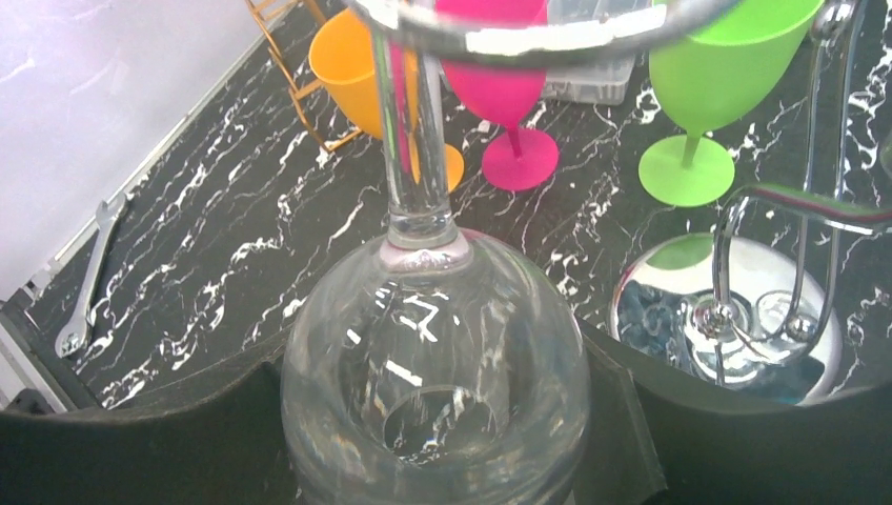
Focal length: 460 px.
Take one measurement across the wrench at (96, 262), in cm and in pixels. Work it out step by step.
Actual size ~ 21.7 cm
Opposite edges: (68, 356), (118, 194)
Apparent size = sqrt((118 - 68)**2 + (356 - 194)**2) = 170 px
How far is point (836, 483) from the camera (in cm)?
4.4
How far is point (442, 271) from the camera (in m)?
0.104
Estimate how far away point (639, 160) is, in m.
0.411
